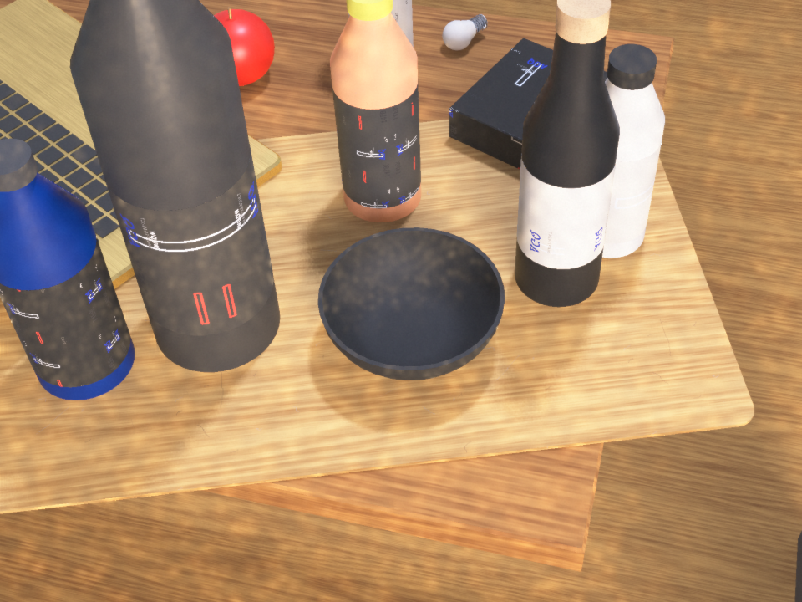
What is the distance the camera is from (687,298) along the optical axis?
2.664ft

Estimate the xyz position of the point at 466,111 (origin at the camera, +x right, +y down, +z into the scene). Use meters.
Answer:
(0.051, -0.146, 0.901)

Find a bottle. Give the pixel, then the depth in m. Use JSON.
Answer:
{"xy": [377, 114], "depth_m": 0.790}

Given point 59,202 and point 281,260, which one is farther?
point 281,260

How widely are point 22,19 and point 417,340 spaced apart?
50.3 centimetres

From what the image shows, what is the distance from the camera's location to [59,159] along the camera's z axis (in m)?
0.911

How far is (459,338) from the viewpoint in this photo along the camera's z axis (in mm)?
791

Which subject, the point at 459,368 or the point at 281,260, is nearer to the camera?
the point at 459,368

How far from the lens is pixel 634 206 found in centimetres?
80.2

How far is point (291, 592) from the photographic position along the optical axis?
5.053 ft

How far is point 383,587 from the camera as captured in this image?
1.540m

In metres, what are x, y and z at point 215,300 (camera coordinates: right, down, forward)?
(-0.117, 0.000, 0.732)

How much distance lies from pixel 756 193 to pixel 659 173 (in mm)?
1167

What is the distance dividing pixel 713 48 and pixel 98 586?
1.495 meters

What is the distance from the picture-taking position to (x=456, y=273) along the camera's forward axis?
0.810m

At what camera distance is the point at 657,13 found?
7.599 feet

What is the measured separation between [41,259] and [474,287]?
288mm

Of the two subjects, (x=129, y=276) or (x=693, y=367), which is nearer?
(x=693, y=367)
